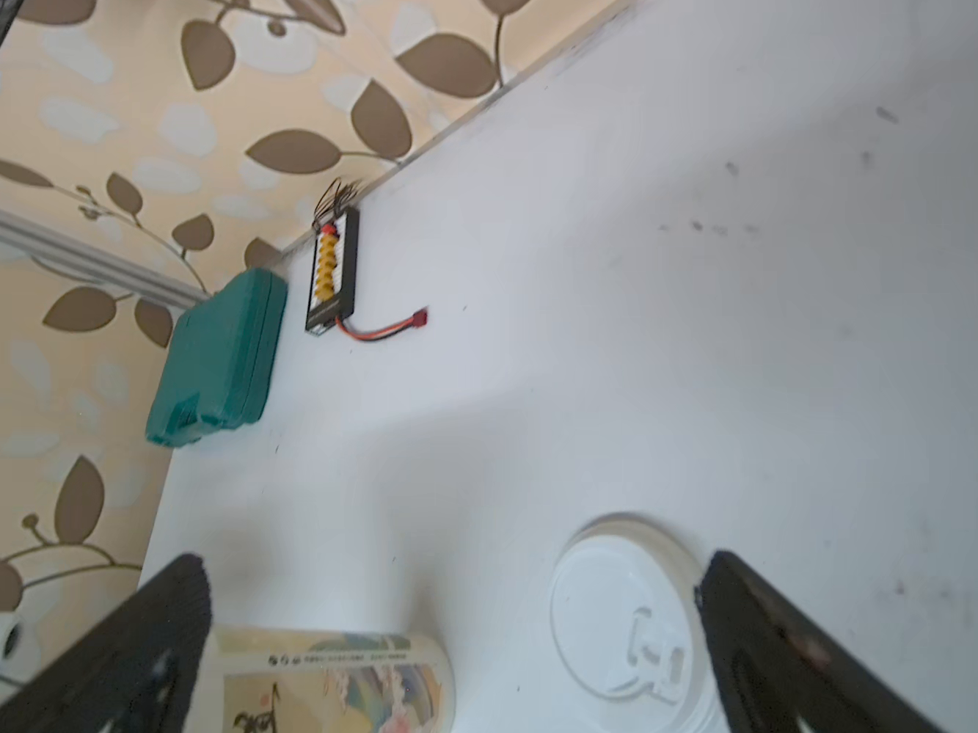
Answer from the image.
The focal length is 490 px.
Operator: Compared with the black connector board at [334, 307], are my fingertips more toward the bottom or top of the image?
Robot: bottom
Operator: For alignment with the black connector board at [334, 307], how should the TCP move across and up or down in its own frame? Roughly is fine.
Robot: 12 centimeters left; 15 centimeters down
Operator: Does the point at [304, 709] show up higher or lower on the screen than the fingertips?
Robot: lower
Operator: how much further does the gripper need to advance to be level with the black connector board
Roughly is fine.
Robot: approximately 41 centimeters
